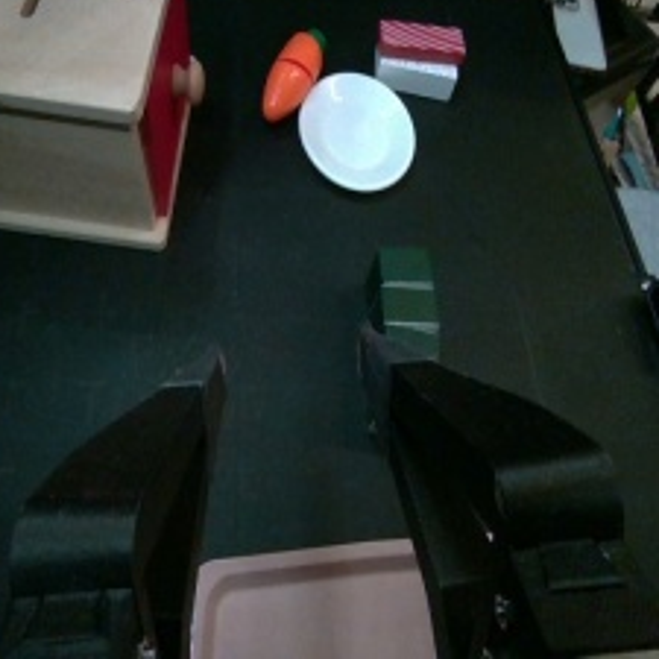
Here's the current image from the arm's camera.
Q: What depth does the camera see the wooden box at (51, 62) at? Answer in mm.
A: It's 265 millimeters away.
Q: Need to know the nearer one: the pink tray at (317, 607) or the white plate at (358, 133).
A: Closer: the pink tray
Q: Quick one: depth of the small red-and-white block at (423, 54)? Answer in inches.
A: About 17.3 inches.
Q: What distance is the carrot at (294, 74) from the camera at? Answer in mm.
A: Close to 414 millimeters.
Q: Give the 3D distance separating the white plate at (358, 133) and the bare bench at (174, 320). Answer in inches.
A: Approximately 8.3 inches.
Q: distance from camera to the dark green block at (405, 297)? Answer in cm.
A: Close to 30.5 centimeters.
